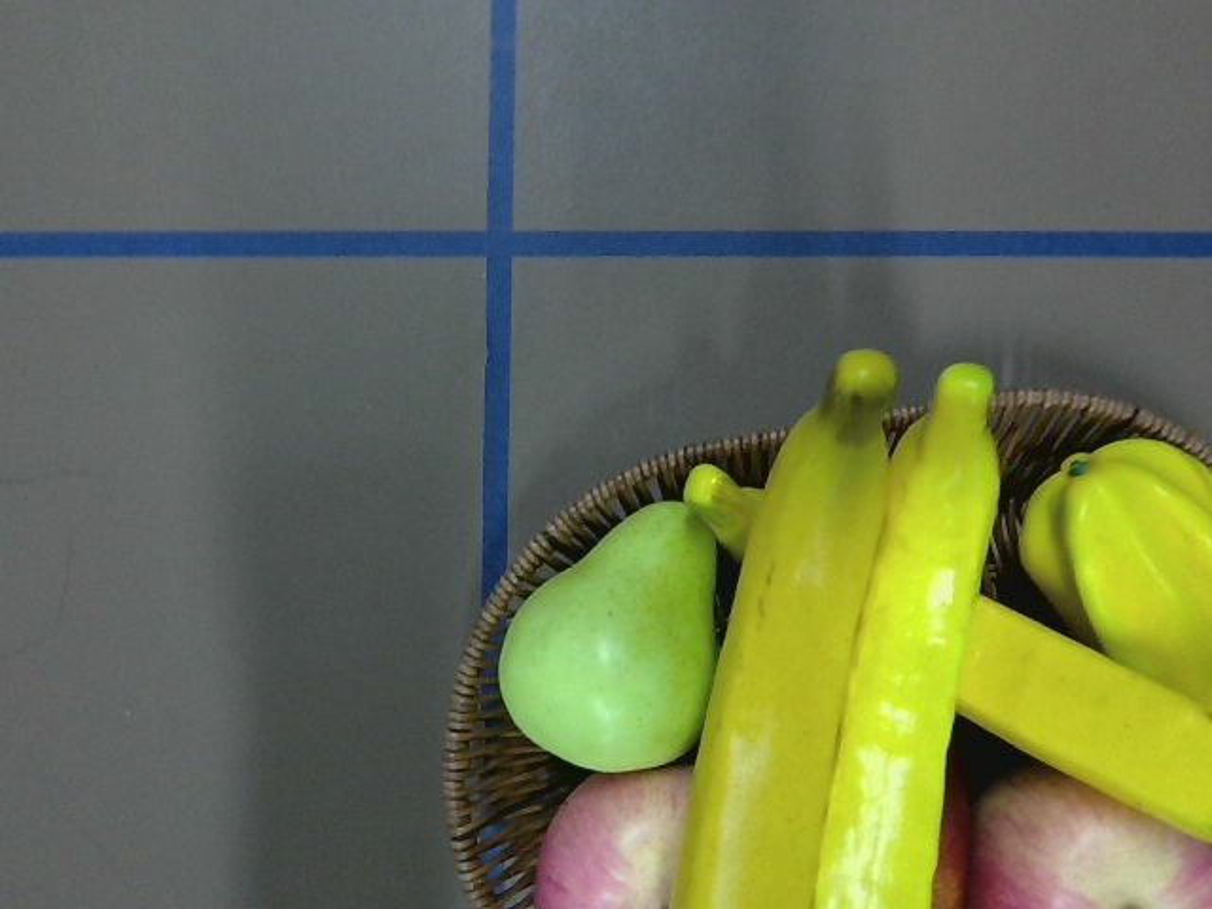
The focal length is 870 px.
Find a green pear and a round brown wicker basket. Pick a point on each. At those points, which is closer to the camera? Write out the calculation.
Green pear: at (610, 642), depth ≈ 26.1 cm
Round brown wicker basket: at (474, 758), depth ≈ 30.9 cm
Comparison: 26.1 < 30.9
Closer: green pear
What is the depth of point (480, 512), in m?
0.34
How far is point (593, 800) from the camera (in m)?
0.27
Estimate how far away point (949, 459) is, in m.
0.24
